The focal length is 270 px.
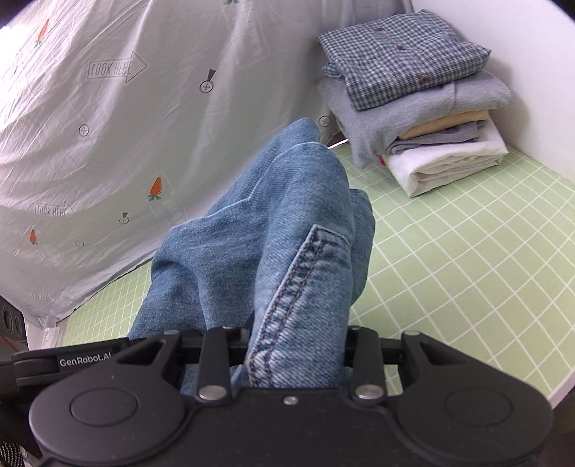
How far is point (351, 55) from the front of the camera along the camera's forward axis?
0.362 metres

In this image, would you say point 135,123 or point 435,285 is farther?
point 135,123

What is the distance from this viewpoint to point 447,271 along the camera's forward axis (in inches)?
11.95

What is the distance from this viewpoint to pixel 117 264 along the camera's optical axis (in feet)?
2.188

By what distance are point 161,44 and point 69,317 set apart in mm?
911

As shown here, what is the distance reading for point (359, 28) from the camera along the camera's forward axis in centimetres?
37.8

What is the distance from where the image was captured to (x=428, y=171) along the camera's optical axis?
1.241 feet

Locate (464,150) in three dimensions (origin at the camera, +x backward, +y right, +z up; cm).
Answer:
(-34.4, 27.2, 15.6)

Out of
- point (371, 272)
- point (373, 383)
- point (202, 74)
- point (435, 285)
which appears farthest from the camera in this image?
point (202, 74)

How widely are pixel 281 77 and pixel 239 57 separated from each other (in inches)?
3.90

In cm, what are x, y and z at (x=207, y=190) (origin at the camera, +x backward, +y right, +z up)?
(-60.8, -20.5, 13.7)

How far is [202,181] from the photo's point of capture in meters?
0.588

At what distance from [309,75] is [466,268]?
1.571ft

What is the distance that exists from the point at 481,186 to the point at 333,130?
1.193ft

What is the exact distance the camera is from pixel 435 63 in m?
0.296

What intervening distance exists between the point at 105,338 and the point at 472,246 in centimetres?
76.8

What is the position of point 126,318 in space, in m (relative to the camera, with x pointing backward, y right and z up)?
(-0.525, -0.391, -0.163)

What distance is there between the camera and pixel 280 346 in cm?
8.0

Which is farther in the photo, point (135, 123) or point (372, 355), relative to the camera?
point (135, 123)

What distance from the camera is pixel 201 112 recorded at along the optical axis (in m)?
0.477

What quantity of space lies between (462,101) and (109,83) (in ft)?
2.080

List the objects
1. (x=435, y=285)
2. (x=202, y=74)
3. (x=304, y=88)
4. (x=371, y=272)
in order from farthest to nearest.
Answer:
(x=304, y=88) > (x=202, y=74) > (x=371, y=272) > (x=435, y=285)

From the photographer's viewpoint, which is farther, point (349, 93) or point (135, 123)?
point (135, 123)
